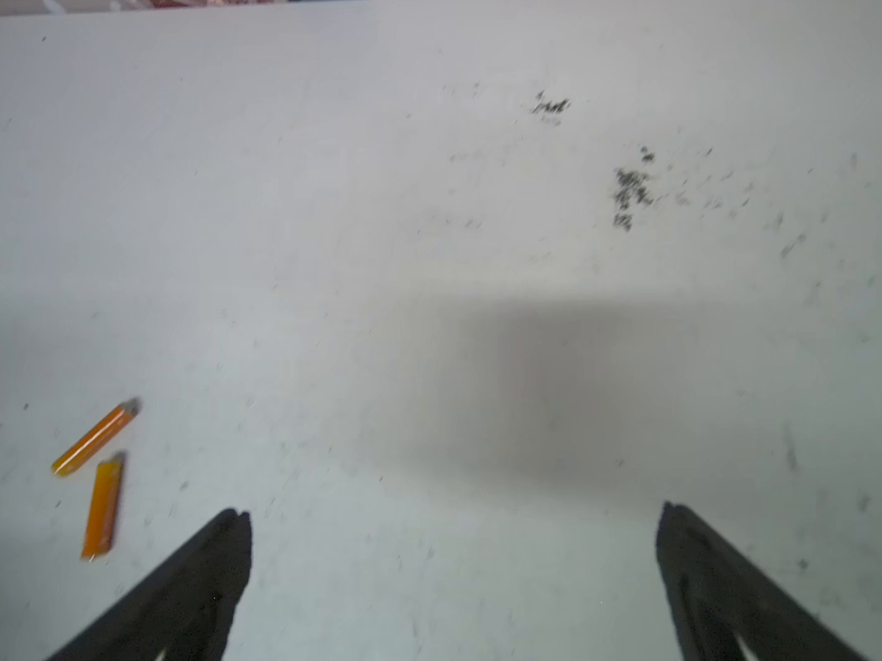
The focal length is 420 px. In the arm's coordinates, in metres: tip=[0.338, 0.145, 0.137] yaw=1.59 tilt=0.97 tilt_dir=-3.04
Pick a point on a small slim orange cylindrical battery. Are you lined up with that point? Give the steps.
Small slim orange cylindrical battery: at (123, 414)
Where the gripper would land, going straight down: (483, 527)
Offset right in the image ≈ -0.202 m
Offset up in the image ≈ 0.055 m
Image right, in the arm's axes = (cos(yaw), sin(yaw)) = (cos(1.59), sin(1.59)) = (-0.019, 1.000)
Image up, in the arm's axes = (-sin(yaw), cos(yaw)) = (-1.000, -0.019)
Move = offset right · image right + offset up · image up = -0.202 · (-0.019, 1.000) + 0.055 · (-1.000, -0.019) = (-0.051, -0.203) m
Goal = tip + move = (0.338, 0.145) + (-0.051, -0.203) = (0.287, -0.058) m
Length of the move = √((-0.051)² + (-0.203)²) = 0.209 m
Lined up (within 0.02 m)? 0.209 ≥ 0.02, so no
